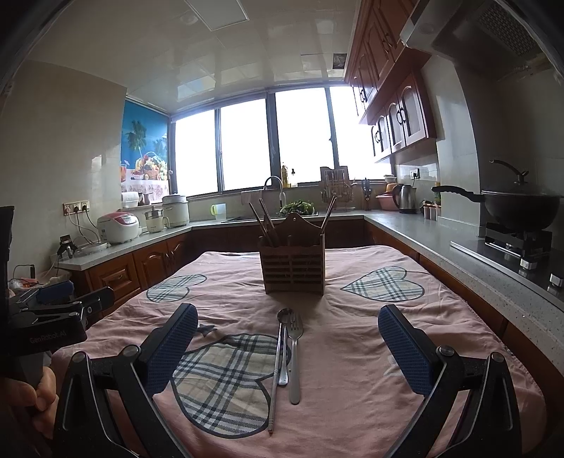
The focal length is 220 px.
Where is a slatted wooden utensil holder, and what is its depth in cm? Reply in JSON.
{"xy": [290, 266], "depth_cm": 49.5}
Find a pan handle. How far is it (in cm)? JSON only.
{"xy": [455, 188], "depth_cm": 54.3}
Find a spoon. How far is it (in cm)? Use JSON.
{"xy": [284, 314], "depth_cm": 39.2}
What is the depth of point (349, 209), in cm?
191.6
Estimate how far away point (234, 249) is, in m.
1.747
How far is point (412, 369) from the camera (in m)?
0.068
